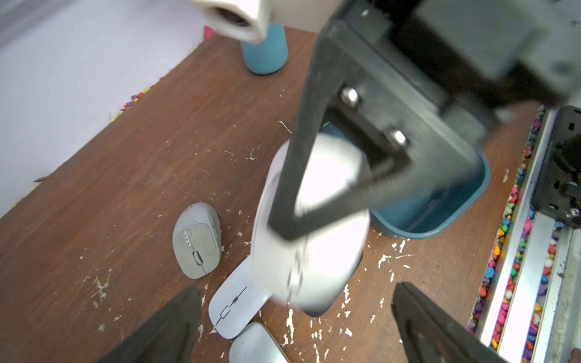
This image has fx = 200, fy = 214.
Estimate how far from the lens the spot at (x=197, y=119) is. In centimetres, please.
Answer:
approx. 42 centimetres
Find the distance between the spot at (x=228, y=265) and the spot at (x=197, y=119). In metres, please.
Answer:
approx. 0.28 metres
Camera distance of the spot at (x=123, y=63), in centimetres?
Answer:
approx. 45 centimetres
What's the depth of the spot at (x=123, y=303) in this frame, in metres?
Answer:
approx. 0.29 metres
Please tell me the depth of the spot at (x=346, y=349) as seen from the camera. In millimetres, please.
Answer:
approx. 244 millimetres
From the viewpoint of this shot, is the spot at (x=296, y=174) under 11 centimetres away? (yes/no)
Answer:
yes
